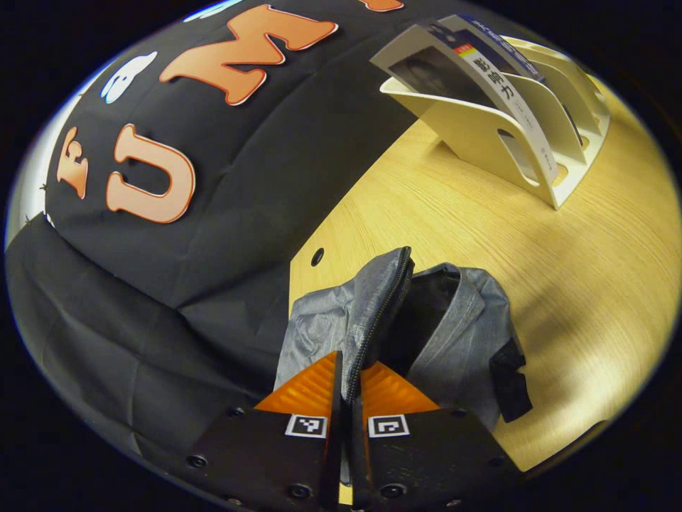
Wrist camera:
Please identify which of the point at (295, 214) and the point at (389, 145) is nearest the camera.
point at (389, 145)

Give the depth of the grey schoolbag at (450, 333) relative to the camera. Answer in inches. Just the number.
6.2

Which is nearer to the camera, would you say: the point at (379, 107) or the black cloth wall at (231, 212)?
point at (379, 107)

